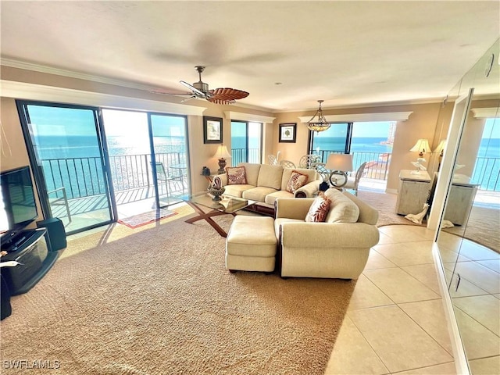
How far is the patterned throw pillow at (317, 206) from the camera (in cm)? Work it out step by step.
Edges: (323, 193), (312, 222)
Real span ≈ 34.3 cm
Apparent span = √((323 - 312)² + (222 - 193)²) = 31 px
Focal length ≈ 210 px
Depth = focal length × real span / apparent span = 210 × 34.3 / 31 = 232.4 cm
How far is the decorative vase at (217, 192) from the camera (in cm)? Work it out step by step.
Edges: (207, 189), (225, 189)
Real span ≈ 29.0 cm
Apparent span = 225 - 207 = 18 px
Depth = focal length × real span / apparent span = 210 × 29.0 / 18 = 338.3 cm
